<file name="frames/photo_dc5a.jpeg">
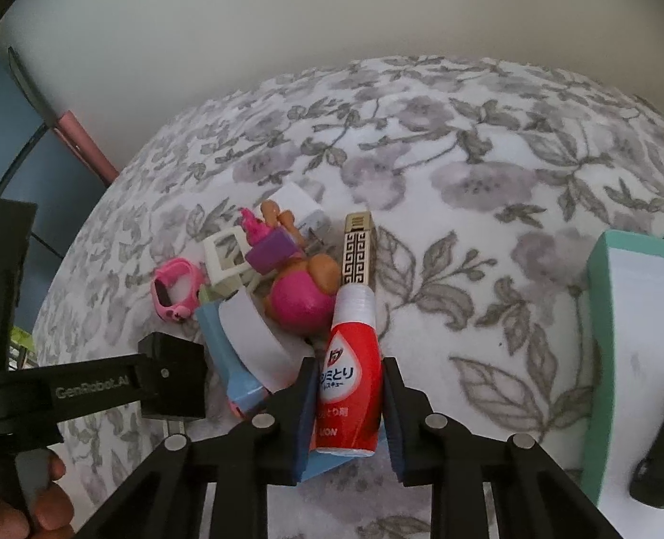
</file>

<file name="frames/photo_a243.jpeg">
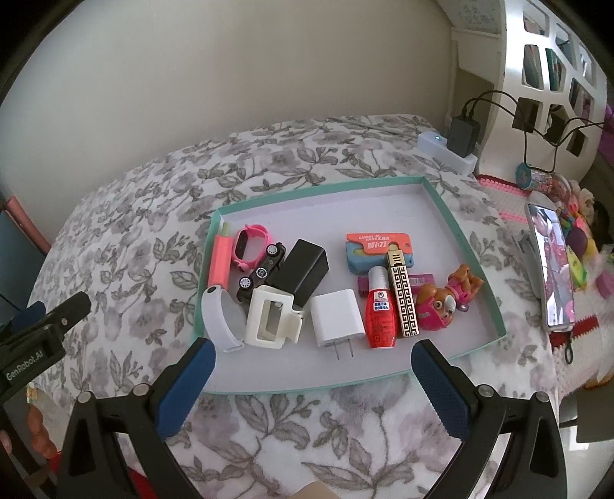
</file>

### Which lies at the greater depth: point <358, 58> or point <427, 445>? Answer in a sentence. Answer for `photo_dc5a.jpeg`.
Comparing point <427, 445> and point <358, 58>, the more distant object is point <358, 58>.

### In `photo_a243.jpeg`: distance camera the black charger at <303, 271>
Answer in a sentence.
The black charger at <303, 271> is at a depth of 8.3 in.

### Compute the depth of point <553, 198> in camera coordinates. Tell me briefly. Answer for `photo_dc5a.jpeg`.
The z-distance from the camera to point <553, 198> is 6.1 in.

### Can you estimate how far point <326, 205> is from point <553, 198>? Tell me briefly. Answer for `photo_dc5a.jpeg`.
The distance separating point <553, 198> and point <326, 205> is roughly 6.7 in.

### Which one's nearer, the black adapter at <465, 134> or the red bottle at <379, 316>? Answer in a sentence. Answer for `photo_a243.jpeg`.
Of the black adapter at <465, 134> and the red bottle at <379, 316>, the lower depth value goes to the red bottle.

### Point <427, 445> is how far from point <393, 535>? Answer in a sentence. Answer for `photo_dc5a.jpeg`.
The real-world distance between point <393, 535> and point <427, 445> is approximately 3.3 in.

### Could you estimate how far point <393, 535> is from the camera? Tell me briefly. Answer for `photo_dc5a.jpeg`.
In camera coordinates, point <393, 535> has a depth of 3.7 in.

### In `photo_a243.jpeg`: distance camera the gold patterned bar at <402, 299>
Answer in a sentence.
Seen from the camera, the gold patterned bar at <402, 299> lies at a depth of 7.6 in.

